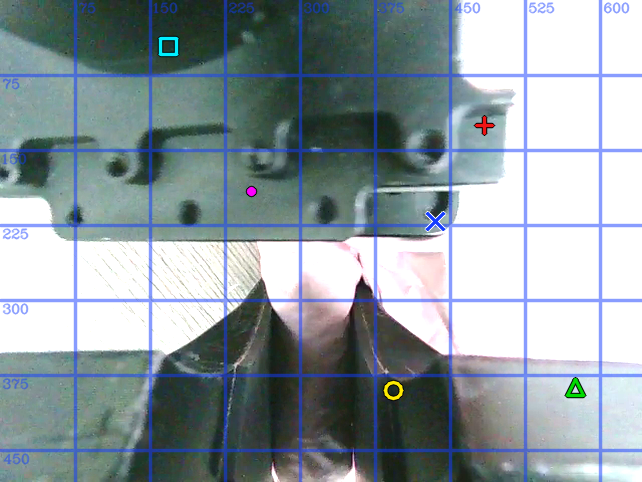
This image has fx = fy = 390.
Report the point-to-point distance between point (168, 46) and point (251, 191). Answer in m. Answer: Approx. 0.019 m.
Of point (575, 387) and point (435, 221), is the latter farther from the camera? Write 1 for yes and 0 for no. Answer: 1
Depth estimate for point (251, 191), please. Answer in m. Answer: Approx. 0.053 m.
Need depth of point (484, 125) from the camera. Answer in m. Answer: Approx. 0.047 m.
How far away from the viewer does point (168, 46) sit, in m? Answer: Approx. 0.043 m.
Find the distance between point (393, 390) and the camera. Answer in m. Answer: Approx. 0.049 m.
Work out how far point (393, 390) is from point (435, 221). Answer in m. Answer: Approx. 0.026 m.
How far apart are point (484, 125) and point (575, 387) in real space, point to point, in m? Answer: Approx. 0.030 m.
